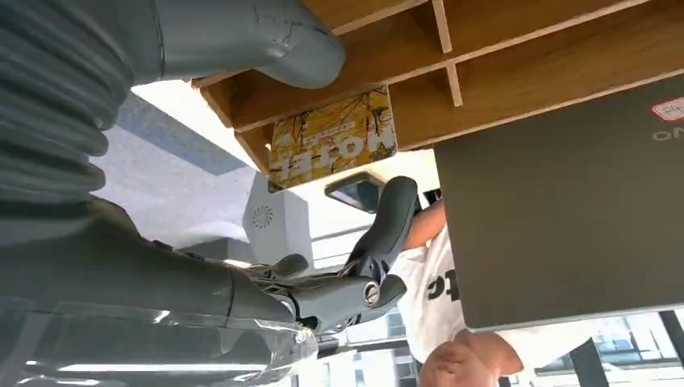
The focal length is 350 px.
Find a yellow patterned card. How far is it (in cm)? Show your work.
Location: (335, 137)
Endpoints: (270, 156), (393, 119)
Size in the image = √((393 - 270)² + (156 - 119)²) = 128 px
Physical size ≈ 5.5 cm
Distance from the camera = focal length × physical size / size in the image = 350 × 5.5 / 128 = 15.0 cm
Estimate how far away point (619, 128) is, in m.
0.252
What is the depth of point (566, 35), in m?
0.152
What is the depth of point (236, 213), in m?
2.730
